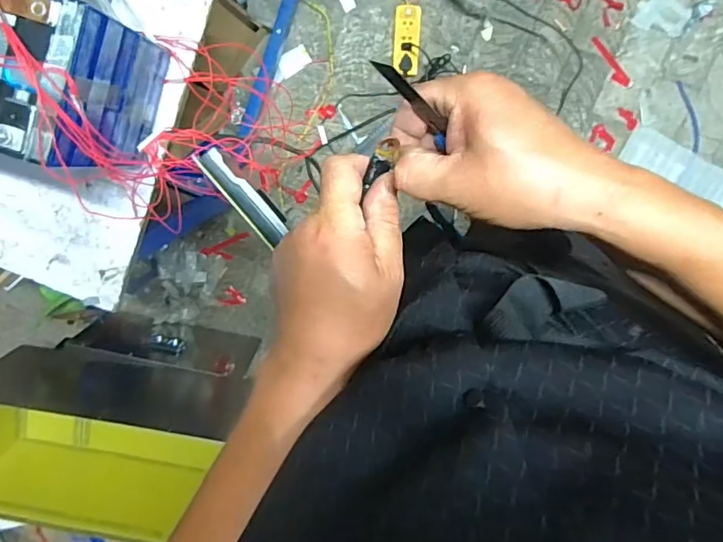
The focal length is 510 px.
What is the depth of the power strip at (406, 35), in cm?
130.3
